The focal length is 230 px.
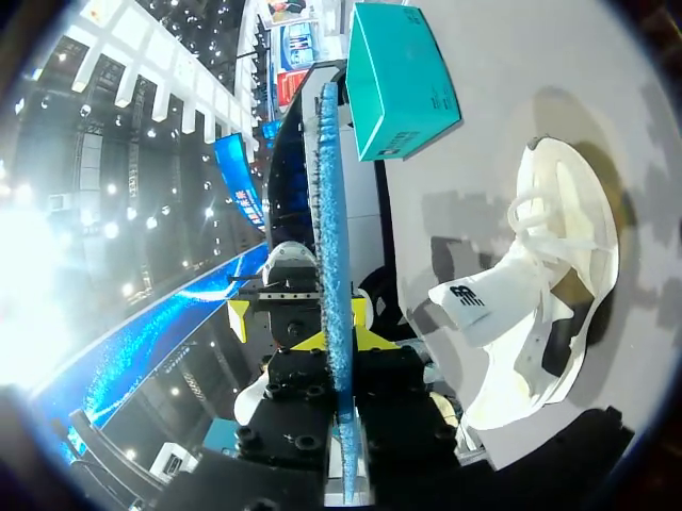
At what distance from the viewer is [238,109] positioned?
6.325 m

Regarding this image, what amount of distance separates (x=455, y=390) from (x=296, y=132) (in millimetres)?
2886

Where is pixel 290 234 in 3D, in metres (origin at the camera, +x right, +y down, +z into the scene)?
(-0.699, -0.136, 2.788)

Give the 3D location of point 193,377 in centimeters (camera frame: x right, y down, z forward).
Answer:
(-406.1, 352.1, 422.1)

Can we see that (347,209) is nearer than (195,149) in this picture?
Yes

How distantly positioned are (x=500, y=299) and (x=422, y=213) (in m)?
0.500

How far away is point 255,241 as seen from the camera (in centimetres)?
694.2

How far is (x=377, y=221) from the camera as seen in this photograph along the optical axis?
8.847 feet

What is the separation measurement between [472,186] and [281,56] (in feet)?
27.046

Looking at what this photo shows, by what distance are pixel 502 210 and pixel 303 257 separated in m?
0.302

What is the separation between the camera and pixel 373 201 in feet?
8.712

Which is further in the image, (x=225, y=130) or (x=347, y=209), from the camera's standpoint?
(x=225, y=130)

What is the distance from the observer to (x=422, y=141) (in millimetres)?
451

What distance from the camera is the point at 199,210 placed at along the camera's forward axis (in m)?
5.584

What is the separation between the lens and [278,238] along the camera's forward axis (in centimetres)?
274.4

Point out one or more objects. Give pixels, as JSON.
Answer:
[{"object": "insole", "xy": [328, 203]}, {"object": "shoe", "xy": [546, 309]}]

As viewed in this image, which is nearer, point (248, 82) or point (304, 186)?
point (304, 186)

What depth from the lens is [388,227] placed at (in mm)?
2721
